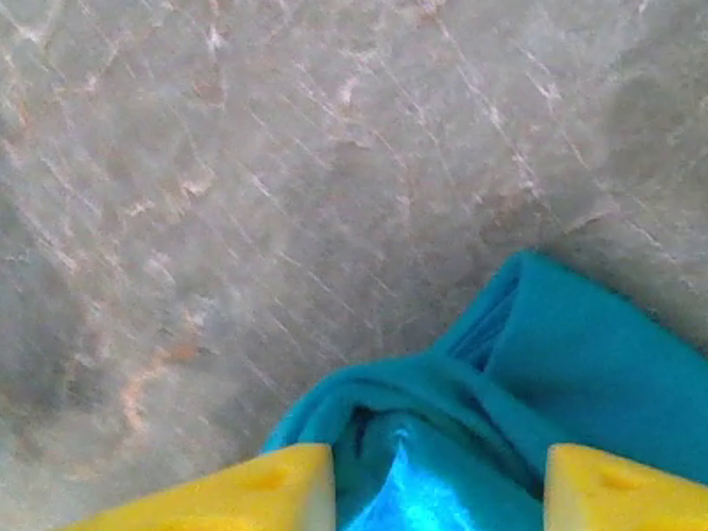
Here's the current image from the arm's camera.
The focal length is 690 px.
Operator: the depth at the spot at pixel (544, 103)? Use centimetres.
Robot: 12.0
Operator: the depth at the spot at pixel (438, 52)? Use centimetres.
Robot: 12.8
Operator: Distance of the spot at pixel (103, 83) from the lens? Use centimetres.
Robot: 19.4
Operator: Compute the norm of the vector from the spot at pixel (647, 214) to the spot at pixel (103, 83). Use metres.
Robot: 0.148
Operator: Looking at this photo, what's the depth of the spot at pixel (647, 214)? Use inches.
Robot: 4.7
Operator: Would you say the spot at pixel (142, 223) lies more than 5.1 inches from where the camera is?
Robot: yes
